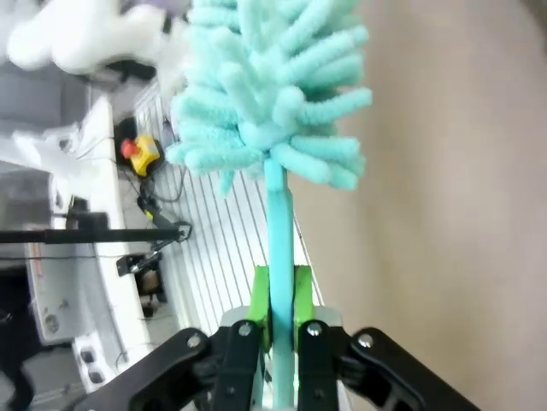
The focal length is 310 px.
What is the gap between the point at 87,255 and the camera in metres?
0.825

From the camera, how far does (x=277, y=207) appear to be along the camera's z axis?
0.113 metres

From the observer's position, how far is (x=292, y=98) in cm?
9.2

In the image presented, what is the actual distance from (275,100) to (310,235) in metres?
0.318

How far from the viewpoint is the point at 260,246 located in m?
0.621

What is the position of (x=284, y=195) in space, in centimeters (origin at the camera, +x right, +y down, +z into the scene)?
(0.4, -0.6, 11.2)

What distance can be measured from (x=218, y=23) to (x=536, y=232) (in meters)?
0.354

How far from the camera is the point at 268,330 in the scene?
0.369 ft

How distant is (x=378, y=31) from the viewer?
1.150ft

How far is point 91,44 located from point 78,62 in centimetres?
3.9

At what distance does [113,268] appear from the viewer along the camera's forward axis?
75.1cm

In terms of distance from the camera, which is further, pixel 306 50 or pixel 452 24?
pixel 452 24

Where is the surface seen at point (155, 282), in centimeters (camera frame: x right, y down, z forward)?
(-31.2, 18.8, 76.7)

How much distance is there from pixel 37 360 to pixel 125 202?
118.4 centimetres

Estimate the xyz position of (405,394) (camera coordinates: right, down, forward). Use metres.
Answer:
(0.038, 0.053, 0.073)

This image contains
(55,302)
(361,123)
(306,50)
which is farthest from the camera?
(55,302)

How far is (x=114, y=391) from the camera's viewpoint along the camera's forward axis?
0.236 feet

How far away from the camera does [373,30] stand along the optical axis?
0.354 metres

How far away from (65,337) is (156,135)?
66.0 cm

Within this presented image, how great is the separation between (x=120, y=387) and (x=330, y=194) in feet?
1.134

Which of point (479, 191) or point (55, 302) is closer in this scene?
point (479, 191)

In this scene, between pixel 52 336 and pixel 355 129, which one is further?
pixel 52 336

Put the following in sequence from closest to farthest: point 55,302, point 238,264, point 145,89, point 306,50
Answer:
point 306,50, point 238,264, point 55,302, point 145,89
